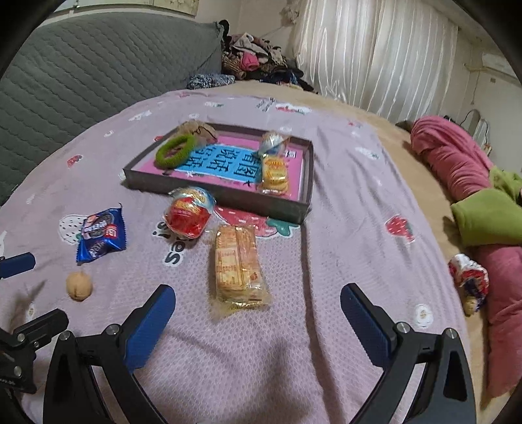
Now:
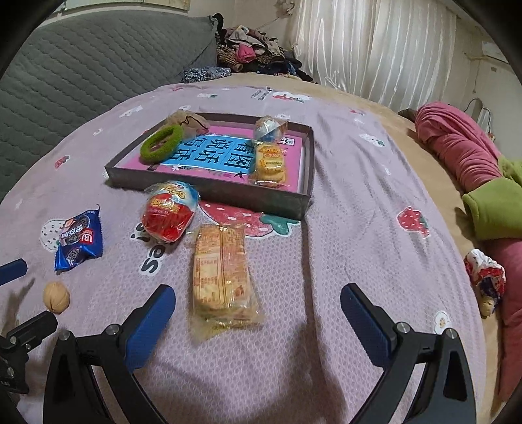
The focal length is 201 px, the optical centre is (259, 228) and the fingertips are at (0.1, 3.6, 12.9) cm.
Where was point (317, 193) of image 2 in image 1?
[314, 202]
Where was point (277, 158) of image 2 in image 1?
[281, 170]
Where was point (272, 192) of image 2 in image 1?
[276, 200]
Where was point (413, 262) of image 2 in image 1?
[397, 262]
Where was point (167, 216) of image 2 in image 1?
[190, 216]
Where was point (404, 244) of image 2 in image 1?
[389, 247]
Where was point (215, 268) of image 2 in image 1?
[233, 258]
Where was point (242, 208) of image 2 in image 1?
[251, 213]
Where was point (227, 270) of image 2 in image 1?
[244, 260]
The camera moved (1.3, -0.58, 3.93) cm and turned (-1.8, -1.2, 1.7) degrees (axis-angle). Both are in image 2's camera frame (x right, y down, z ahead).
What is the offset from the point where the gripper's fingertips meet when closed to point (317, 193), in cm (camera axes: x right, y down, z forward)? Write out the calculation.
Match in image 1: (314, 202)
Lens distortion: small
Without the rotation = (314, 202) rotated by (1.8, 1.2, -1.7) degrees = (318, 194)
Parallax in x = 318 - 317 = 1 px, too small to triangulate
Estimated depth ≈ 25.3 cm
Right of the camera ≈ 7.6 cm
Down from the camera ≈ -4.5 cm
Offset = (right, down, depth) - fingertips = (7.6, -4.5, 25.3) - (0.1, 3.6, 12.9) = (7.5, -8.1, 12.4) cm
Between the fingers? no
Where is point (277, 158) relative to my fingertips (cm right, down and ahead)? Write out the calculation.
Match in image 1: (281, 170)
Lens distortion: small
Without the rotation = (281, 170) rotated by (1.8, 1.2, -1.7) degrees = (284, 162)
Parallax in x = 284 - 277 = 7 px, too small to triangulate
Estimated depth ≈ 25.2 cm
Right of the camera ≈ 2.4 cm
Down from the camera ≈ -9.2 cm
Offset = (right, down, depth) - fingertips = (2.4, -9.2, 25.2) - (0.1, 3.6, 12.9) = (2.3, -12.8, 12.3) cm
Between the fingers? no
